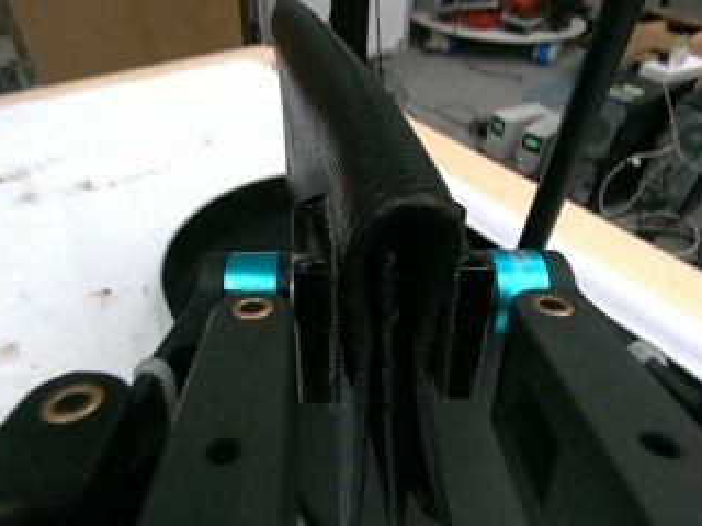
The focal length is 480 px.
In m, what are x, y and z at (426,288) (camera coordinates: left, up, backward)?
(-0.012, -0.004, -0.079)

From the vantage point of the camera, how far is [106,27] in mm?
1591

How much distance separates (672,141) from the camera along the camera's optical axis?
1348 mm

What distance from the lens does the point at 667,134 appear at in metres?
1.358

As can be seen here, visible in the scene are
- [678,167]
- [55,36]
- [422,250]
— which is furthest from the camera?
[55,36]

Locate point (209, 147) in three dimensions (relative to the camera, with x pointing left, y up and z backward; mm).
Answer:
(114, 93, -382)

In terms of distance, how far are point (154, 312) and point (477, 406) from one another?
165mm

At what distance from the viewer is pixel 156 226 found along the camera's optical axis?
30.0 centimetres

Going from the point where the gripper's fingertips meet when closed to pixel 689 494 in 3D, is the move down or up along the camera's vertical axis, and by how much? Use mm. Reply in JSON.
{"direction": "down", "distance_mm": 16}

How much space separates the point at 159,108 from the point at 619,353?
1.496ft

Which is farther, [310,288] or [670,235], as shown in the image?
[670,235]

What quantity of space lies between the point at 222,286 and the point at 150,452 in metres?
0.035

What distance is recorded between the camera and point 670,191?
4.579 ft

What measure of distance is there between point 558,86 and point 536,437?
8.396ft

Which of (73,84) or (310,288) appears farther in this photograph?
(73,84)

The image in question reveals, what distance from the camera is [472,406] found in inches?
8.34

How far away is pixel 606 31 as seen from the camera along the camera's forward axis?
0.154 m

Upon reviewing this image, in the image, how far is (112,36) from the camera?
63.57 inches

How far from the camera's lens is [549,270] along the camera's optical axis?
0.296ft

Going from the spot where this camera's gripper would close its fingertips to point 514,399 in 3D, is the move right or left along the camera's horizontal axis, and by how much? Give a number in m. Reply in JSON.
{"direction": "right", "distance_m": 0.022}

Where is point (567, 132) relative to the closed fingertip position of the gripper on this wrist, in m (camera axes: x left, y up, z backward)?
(-0.074, 0.055, -0.066)

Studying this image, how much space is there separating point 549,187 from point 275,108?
316mm

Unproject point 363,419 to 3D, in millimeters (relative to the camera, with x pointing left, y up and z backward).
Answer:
(-2, -29, -88)

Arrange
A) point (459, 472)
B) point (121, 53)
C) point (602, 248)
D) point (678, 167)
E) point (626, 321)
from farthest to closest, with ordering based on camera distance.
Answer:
point (121, 53) → point (678, 167) → point (602, 248) → point (626, 321) → point (459, 472)

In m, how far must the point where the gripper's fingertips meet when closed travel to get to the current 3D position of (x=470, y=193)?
0.257

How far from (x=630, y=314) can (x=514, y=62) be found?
8.571 ft

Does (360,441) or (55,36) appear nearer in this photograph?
(360,441)
